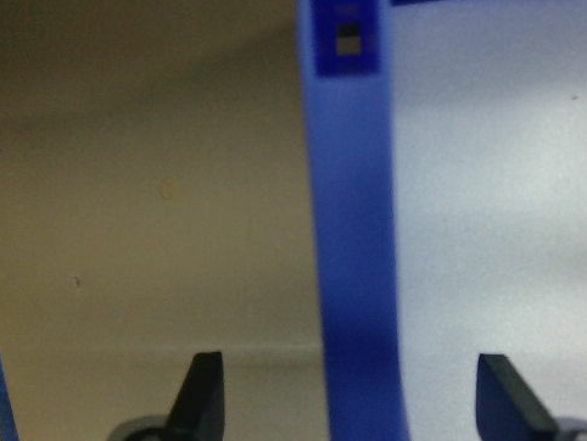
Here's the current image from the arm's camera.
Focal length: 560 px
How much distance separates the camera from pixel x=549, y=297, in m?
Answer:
0.218 m
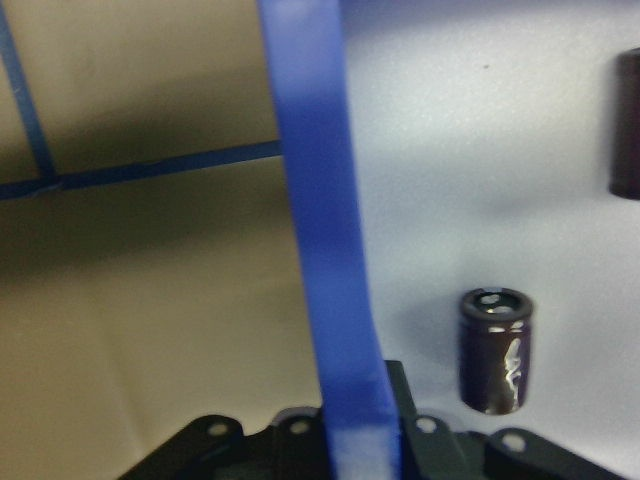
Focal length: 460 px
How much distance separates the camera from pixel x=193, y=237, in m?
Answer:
0.315 m
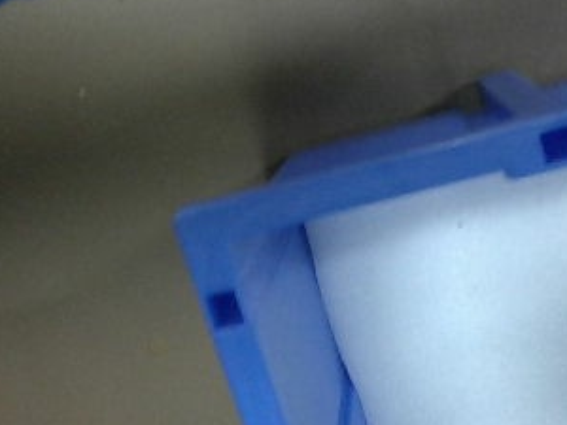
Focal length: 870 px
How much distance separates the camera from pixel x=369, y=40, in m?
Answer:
0.347 m
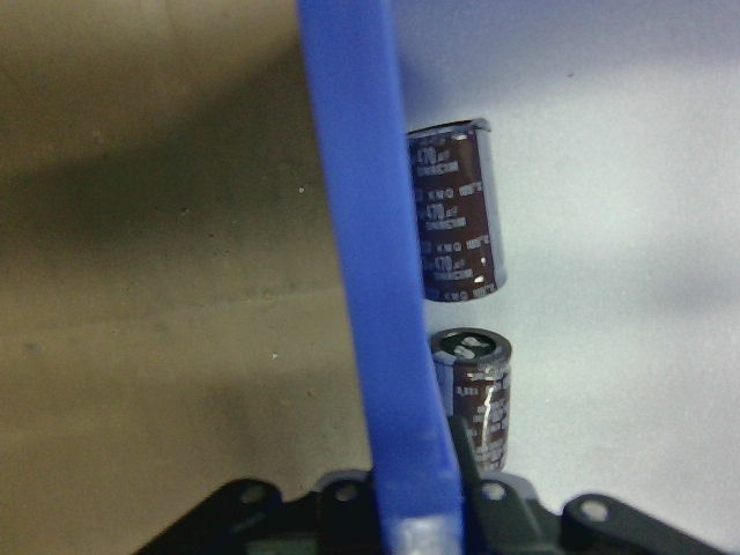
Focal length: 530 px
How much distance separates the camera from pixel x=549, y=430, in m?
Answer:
0.250 m
